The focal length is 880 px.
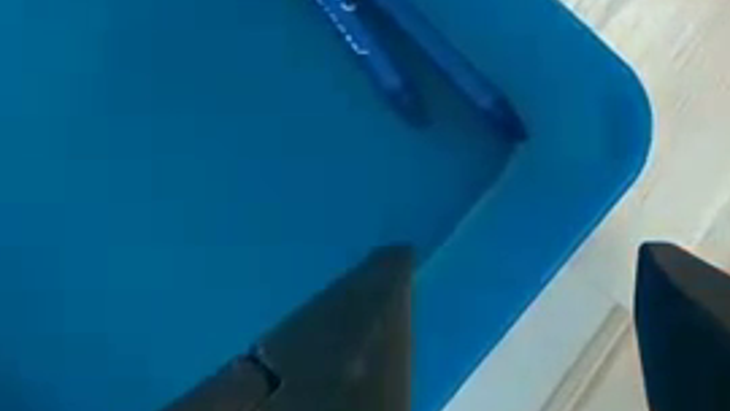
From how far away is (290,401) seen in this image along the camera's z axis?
0.069 m

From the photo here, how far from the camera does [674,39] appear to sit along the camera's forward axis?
266 millimetres

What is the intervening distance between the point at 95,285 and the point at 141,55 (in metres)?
0.065

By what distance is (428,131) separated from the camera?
25.9cm

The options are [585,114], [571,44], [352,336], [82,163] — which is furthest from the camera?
[82,163]

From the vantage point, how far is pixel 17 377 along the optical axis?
252 mm

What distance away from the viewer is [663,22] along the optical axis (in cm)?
26.5

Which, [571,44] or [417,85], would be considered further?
[417,85]

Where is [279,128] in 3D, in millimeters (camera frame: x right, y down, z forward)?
(-24, -23, 255)

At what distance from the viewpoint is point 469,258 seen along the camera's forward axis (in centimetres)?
25.1

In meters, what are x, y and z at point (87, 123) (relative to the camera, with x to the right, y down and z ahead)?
(-0.076, -0.023, 0.250)

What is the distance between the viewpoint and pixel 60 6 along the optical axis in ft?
0.811

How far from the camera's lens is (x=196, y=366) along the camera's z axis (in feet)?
0.844

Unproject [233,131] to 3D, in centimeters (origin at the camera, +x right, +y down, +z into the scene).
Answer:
(-3.6, -2.2, 25.4)

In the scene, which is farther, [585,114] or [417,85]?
[417,85]

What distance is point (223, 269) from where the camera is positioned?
25.6cm

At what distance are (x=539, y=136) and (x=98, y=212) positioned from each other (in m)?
0.127

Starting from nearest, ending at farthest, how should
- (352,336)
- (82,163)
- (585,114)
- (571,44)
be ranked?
(352,336), (571,44), (585,114), (82,163)

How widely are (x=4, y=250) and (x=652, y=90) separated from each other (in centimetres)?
19.4

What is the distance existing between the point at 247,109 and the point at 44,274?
0.071 meters

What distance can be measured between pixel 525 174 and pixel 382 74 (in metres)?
0.052

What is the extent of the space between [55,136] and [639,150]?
157 mm
